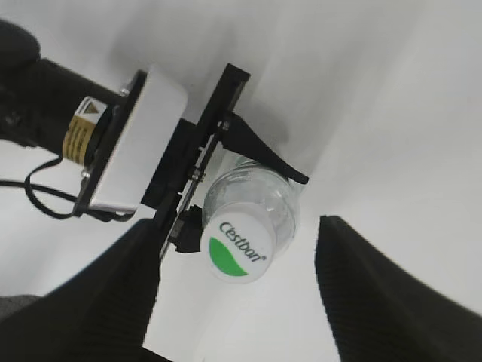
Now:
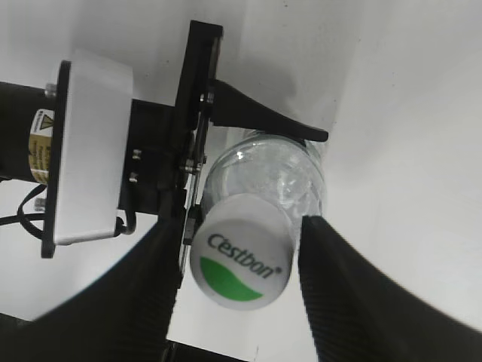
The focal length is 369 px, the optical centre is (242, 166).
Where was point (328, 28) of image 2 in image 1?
[327, 97]
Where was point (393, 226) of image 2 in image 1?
hidden
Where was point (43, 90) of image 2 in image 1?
[91, 82]
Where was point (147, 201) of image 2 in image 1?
[153, 195]
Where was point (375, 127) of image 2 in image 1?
[344, 185]
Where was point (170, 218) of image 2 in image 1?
[166, 214]
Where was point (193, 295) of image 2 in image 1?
hidden
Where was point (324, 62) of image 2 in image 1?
[318, 122]
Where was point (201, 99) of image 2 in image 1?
[218, 125]
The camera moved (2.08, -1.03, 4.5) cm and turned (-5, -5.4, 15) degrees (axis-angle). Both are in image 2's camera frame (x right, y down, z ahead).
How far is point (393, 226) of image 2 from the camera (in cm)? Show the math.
Same point in image 1: hidden, so can't triangulate
Depth by eye ≈ 28.1 cm
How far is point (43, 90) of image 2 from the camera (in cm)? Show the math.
Same point in image 1: (91, 82)
Lens distortion: small
Without the rotation = (91, 82) rotated by (5, 5.4, -15) degrees = (107, 89)
Shift in x = 107 − 43 = 64 px
Pixels from centre = 107 − 242 = -135 px
Depth = (focal length × move right − pixels from centre × move ahead) ÷ shift = (369 × 2.08 − (-135) × 4.5) ÷ 64 = (767.52 − (-607.5)) ÷ 64 = 1375.02 ÷ 64 = 21.5 cm
